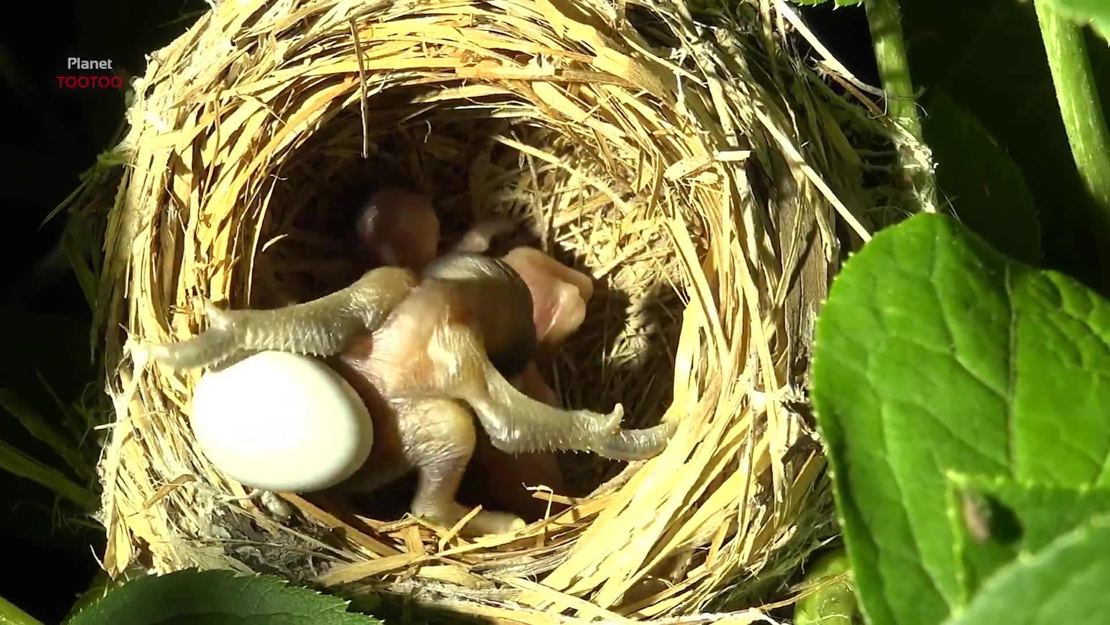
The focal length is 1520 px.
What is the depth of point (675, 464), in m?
0.13
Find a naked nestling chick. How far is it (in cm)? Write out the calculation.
Location: (428, 370)
Opposite edges: (210, 308), (663, 446)
Size in the image = √((663 - 210)² + (446 - 308)²) = 474 px
Actual size ≈ 4.4 cm
Distance = focal length × actual size / size in the image = 1520 × 4.4 / 474 = 14.1 cm
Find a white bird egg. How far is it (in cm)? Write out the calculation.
Location: (282, 423)
Opposite edges: (193, 403), (373, 440)
Size in the image = √((373 - 193)² + (440 - 403)²) = 184 px
Actual size ≈ 1.5 cm
Distance = focal length × actual size / size in the image = 1520 × 1.5 / 184 = 12.4 cm
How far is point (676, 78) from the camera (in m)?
0.12
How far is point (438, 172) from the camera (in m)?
0.16
